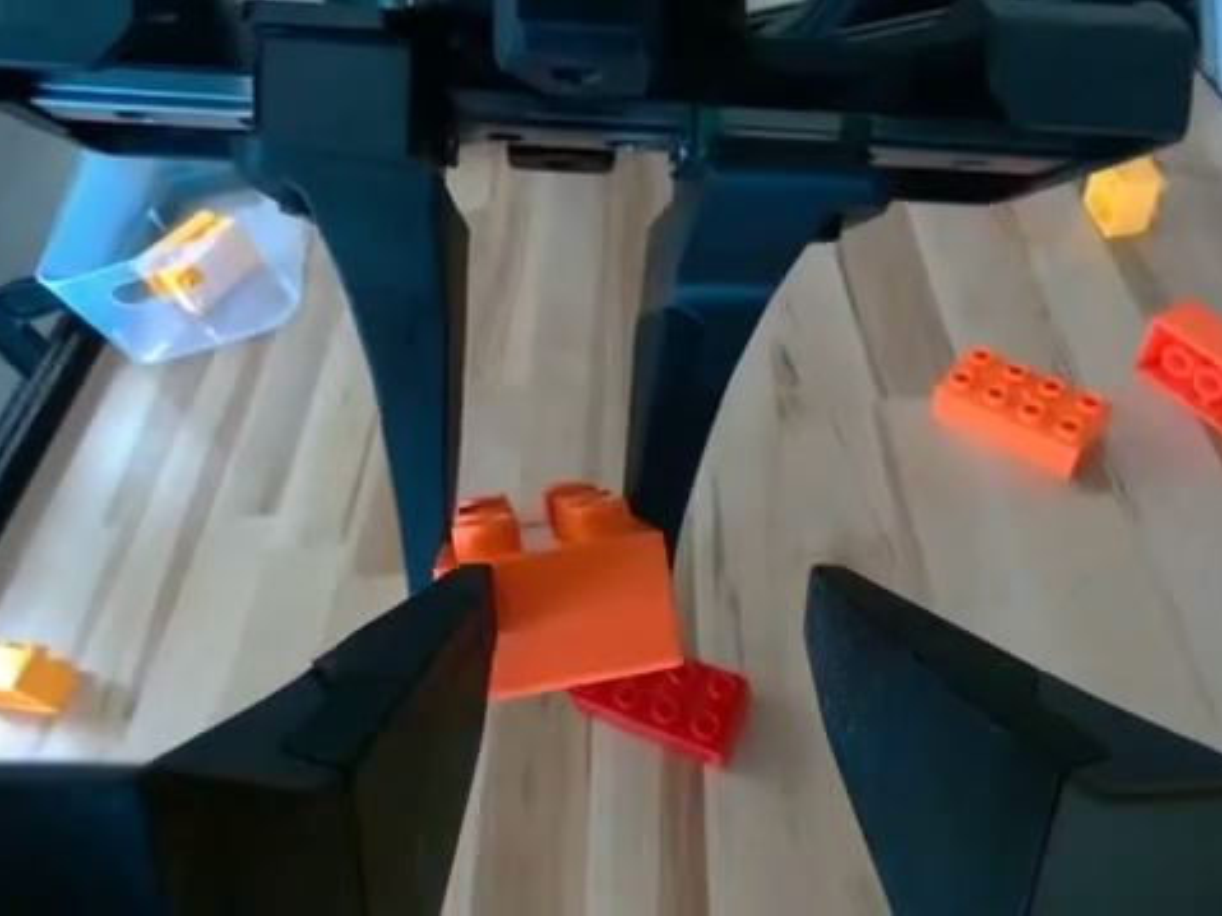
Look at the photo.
Question: Which piece, left or right, would the orange brick at pixel (585, 593) land in if the picture were sliced top to bottom at a point between the orange brick at pixel (585, 593) and the orange block at pixel (1003, 404)?
Answer: left

Question: In a camera coordinate system whose z axis points into the scene, would the orange block at pixel (1003, 404) sit at a lower z than the orange brick at pixel (585, 593)?
Answer: no

Question: Looking at this photo directly, which side of the picture is the yellow block at pixel (1, 674) on, left or right?
Answer: left

Question: If the image is cropped to the columns between its left edge and the orange brick at pixel (585, 593)'s center, is the orange block at pixel (1003, 404)'s center inside the crop?
Answer: no

